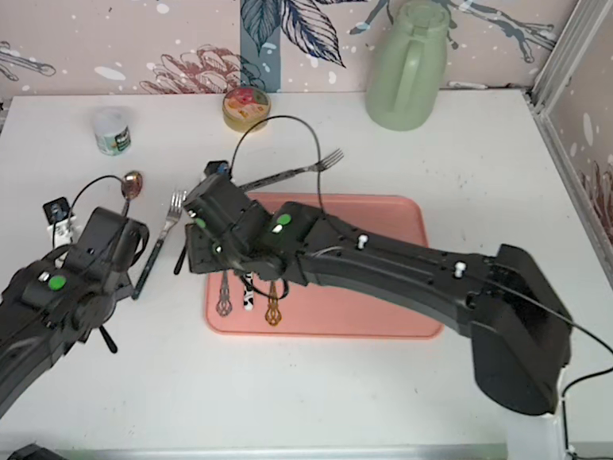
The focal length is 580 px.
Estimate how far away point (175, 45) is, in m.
1.190
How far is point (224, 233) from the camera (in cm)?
67.0
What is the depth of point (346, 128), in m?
1.202
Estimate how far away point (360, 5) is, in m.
1.144
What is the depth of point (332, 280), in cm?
59.0
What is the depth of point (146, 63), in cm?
123.1
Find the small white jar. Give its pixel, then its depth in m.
(113, 126), 1.112 m
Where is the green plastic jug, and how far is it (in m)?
(403, 83), 1.031 m
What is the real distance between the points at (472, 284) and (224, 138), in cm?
73.8
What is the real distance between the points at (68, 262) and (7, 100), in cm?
74.3
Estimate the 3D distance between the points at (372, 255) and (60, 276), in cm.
30.4
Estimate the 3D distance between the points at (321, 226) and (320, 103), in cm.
65.0
